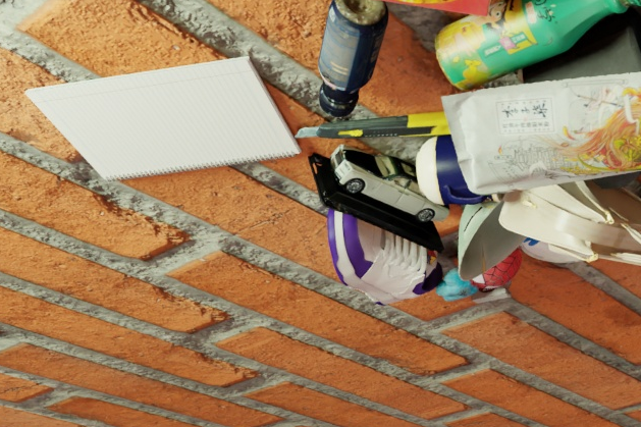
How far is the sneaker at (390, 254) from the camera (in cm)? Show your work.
Opposite edges: (327, 232), (441, 281)
Real size across the line of sight: about 16.7 cm
Apparent size = sqrt((441 - 327)^2 + (281 - 232)^2) = 124 px
Focal length: about 940 px
Distance from the camera = focal length * real size / apparent size = 940 * 16.7 / 124 = 126.6 cm
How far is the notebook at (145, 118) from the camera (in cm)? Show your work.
Opposite edges: (25, 92), (299, 153)
Real size across the line of sight: about 31.2 cm
Apparent size = sqrt((299 - 25)^2 + (153 - 92)^2) = 281 px
Distance from the camera = focal length * real size / apparent size = 940 * 31.2 / 281 = 104.4 cm
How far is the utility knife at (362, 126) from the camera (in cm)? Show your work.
Opposite edges: (295, 136), (447, 123)
Real size across the line of sight: about 17.3 cm
Apparent size = sqrt((447 - 295)^2 + (136 - 123)^2) = 153 px
Distance from the camera = focal length * real size / apparent size = 940 * 17.3 / 153 = 106.3 cm
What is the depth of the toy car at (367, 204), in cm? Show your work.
Opposite edges: (310, 155), (442, 250)
Real size across the line of sight: about 19.7 cm
Apparent size = sqrt((442 - 310)^2 + (250 - 155)^2) = 163 px
Distance from the camera = focal length * real size / apparent size = 940 * 19.7 / 163 = 113.6 cm
